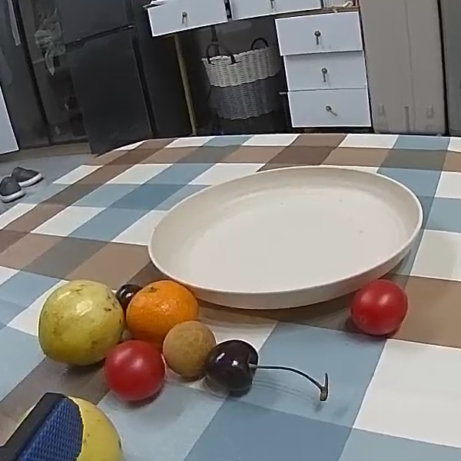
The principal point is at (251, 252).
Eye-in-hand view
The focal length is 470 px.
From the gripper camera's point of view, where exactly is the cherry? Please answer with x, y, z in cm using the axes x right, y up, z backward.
(-2.1, -4.5, -22.0)

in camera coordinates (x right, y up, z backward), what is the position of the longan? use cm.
(-4.4, -4.0, -23.2)

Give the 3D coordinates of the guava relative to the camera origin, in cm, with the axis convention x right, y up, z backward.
(-10.5, -2.8, -23.8)

